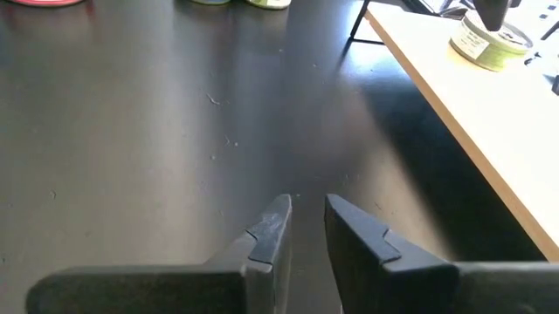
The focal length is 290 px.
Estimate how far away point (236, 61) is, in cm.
29.8
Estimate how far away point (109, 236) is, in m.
0.162
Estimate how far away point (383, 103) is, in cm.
31.9
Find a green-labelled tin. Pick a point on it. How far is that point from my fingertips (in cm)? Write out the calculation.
Where the fingertips would meet: at (313, 206), depth ≈ 10.9 cm
Green-labelled tin: at (493, 49), depth ≈ 32.1 cm
Ahead = object depth - fingertip depth = 32.1 - 10.9 = 21.2 cm
Right of the fingertips ≈ 22.7 cm
Down from the fingertips ≈ -14.3 cm
Distance = √(ahead² + right² + down²) = √(21.2² + 22.7² + (-14.3)²) = 34.2 cm
